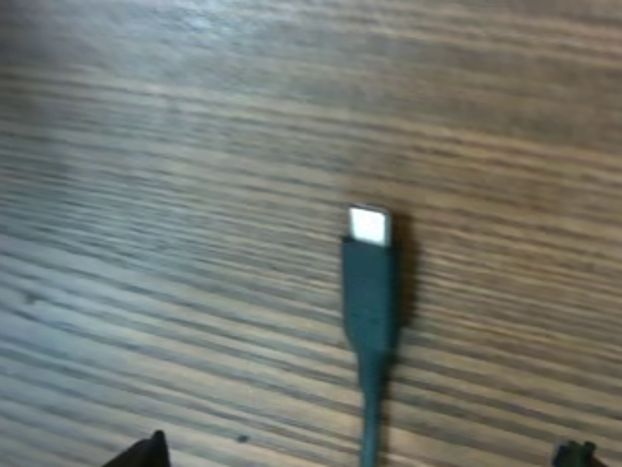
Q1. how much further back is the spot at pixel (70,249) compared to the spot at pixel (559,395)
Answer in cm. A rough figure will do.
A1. 3 cm

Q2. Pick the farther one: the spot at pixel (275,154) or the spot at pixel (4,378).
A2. the spot at pixel (4,378)

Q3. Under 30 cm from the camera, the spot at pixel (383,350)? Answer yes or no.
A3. yes

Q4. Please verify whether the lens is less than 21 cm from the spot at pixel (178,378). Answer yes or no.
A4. yes

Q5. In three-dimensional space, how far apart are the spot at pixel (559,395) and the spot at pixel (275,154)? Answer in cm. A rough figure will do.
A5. 8 cm

